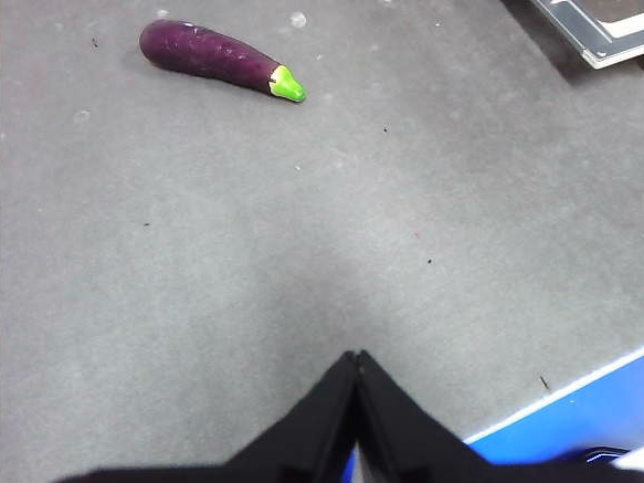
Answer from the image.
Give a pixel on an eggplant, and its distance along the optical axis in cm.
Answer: (220, 56), 44.8 cm
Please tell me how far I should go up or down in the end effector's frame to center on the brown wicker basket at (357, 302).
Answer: Not visible.
